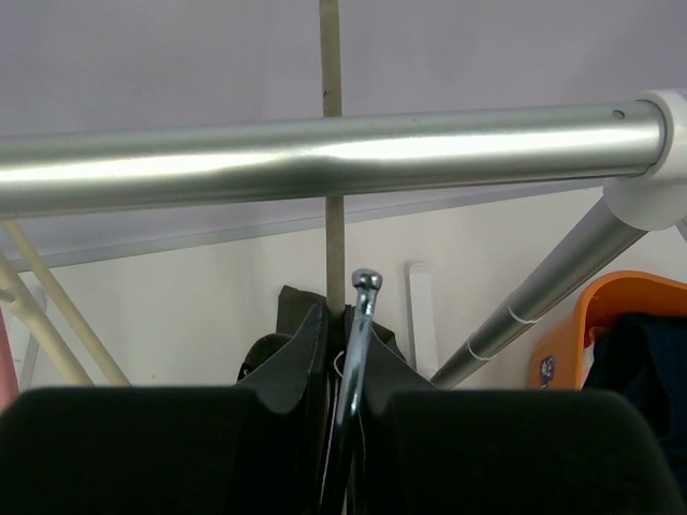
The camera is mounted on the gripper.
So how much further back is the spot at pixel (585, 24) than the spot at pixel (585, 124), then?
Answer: 13.3 inches
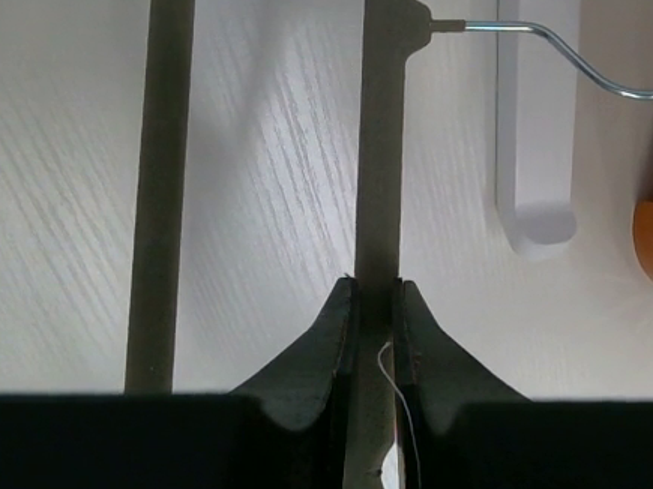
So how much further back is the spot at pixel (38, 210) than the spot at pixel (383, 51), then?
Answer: 3.0 inches
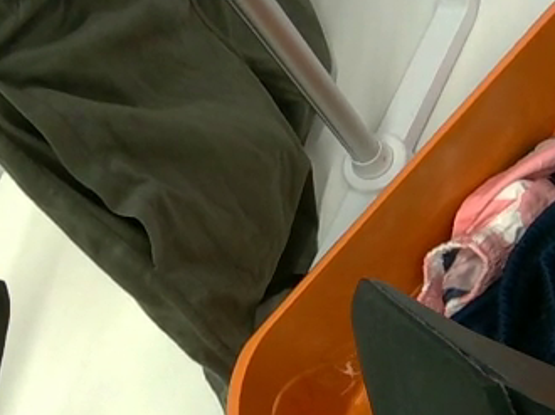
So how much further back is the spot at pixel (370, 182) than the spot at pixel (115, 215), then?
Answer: 8.2 inches
